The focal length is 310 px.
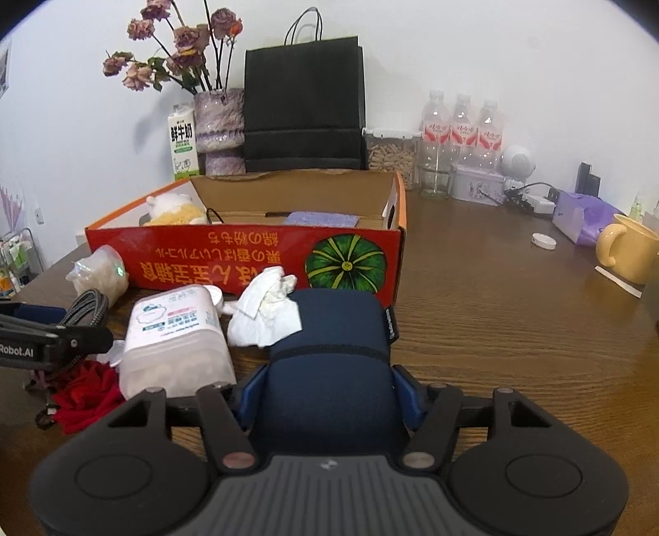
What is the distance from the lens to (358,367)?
125mm

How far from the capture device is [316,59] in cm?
47.8

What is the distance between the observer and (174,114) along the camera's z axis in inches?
23.44

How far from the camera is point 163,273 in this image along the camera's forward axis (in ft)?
0.85

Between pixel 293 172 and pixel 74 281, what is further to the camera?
pixel 293 172

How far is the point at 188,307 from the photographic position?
0.18 m

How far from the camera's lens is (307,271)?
229mm

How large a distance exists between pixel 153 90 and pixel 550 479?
1062 millimetres

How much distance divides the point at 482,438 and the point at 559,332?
0.475 feet

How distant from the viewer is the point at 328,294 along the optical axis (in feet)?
0.54

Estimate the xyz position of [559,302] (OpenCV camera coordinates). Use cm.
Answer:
(23.5, 0.5, 25.1)

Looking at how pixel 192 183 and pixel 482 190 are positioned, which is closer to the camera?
pixel 192 183

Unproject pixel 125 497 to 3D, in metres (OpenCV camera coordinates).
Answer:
(-0.037, 0.036, 0.037)

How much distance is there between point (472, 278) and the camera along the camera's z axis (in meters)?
0.29

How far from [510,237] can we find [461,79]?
42.3 cm

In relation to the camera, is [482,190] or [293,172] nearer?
[293,172]

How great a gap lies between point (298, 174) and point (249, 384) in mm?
365

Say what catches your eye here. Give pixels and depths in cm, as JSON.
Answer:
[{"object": "wipes tub", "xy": [177, 330], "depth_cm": 15.8}, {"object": "crumpled tissue", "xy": [268, 313], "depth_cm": 15.6}, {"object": "navy pouch", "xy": [329, 351], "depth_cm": 13.3}]
